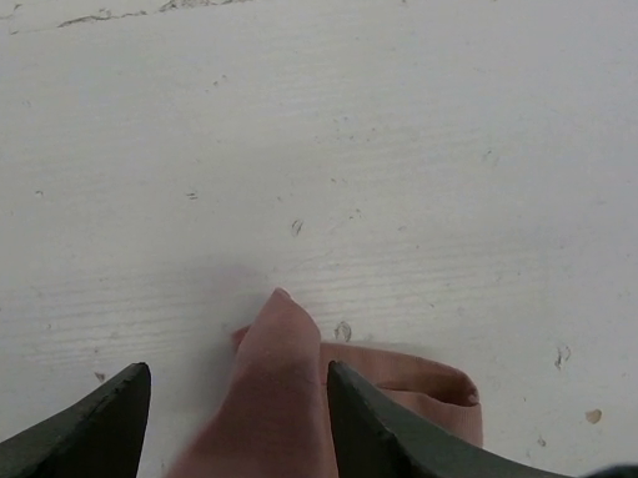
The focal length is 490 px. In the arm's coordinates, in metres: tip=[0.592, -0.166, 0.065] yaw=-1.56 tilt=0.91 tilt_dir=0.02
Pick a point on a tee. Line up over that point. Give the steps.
Tee: at (277, 412)
Where the gripper would land: (242, 364)
Offset right in the picture ≈ 0.013 m
Offset up in the picture ≈ -0.017 m
Picture right, in the arm's axes = (cos(yaw), sin(yaw)) = (cos(-1.56), sin(-1.56)) = (0.011, -1.000)
Picture up, in the arm's axes = (-sin(yaw), cos(yaw)) = (1.000, 0.011)
Move = offset right × picture right + offset up × picture up = 0.013 × (0.011, -1.000) + (-0.017) × (1.000, 0.011) = (-0.017, -0.013) m
New position = tip + move = (0.592, -0.166) + (-0.017, -0.013) = (0.575, -0.179) m
Length of the move = √((-0.017)² + (-0.013)²) = 0.021 m
Lined up before the move (within 0.02 m)? 0.021 ≥ 0.02, so no
